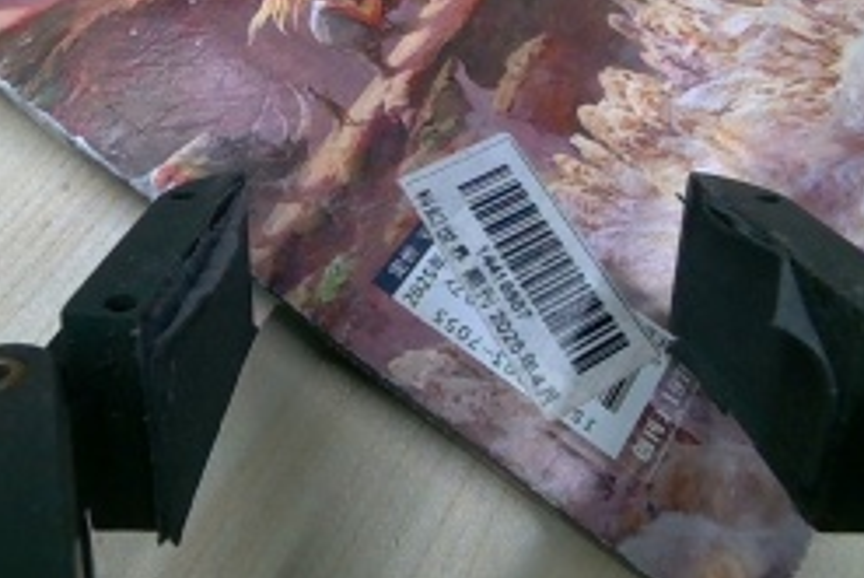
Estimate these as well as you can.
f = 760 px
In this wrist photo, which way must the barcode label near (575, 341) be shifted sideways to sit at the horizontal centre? left
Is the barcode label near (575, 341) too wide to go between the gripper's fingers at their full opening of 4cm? no
